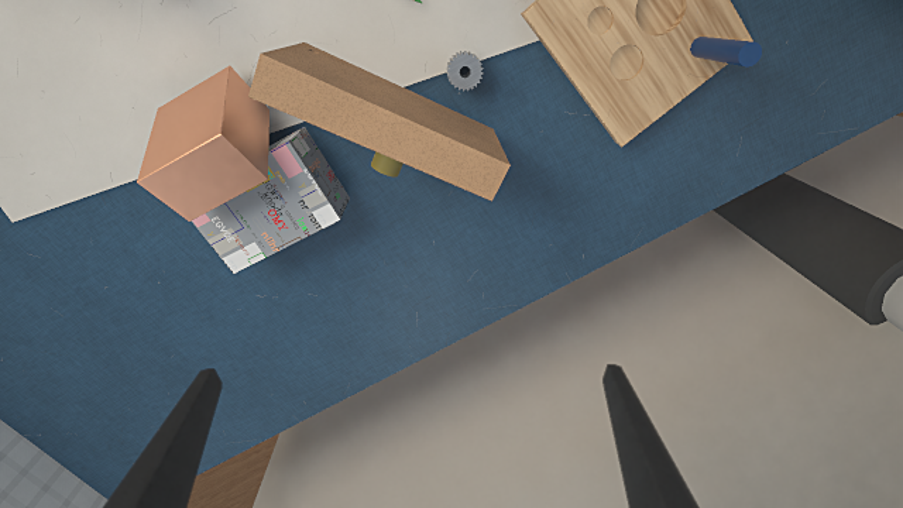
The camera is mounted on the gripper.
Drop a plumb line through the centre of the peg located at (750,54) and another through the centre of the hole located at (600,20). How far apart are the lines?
3.0 inches
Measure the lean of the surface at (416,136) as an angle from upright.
90 deg
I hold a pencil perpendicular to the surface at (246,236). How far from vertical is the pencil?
0 deg
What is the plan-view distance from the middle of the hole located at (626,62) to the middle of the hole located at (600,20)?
1.4 inches
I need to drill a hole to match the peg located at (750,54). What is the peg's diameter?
0.6 inches
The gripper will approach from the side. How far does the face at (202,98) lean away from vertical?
25 deg
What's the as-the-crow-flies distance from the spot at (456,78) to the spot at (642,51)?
5.4 inches
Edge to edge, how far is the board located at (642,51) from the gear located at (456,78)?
1.7 inches
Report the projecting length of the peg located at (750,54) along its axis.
2.6 inches
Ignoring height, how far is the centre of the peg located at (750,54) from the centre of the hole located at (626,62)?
2.1 inches
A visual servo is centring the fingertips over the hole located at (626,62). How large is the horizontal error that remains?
6.0 inches
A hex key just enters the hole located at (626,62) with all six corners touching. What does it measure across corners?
1.0 inches
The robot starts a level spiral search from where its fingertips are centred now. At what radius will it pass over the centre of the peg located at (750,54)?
8.1 inches
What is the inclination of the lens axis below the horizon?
64 deg
